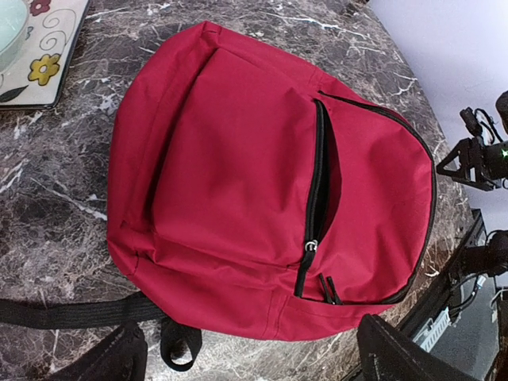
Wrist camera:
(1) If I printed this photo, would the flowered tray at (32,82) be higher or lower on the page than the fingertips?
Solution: higher
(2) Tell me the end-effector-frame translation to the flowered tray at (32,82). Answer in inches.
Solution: left: 10 inches; up: 4 inches; forward: 8 inches
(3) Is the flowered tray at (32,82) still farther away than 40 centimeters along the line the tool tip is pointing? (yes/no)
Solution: no
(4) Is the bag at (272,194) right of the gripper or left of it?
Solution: right
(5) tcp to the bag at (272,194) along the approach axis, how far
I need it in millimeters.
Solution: 168 millimeters
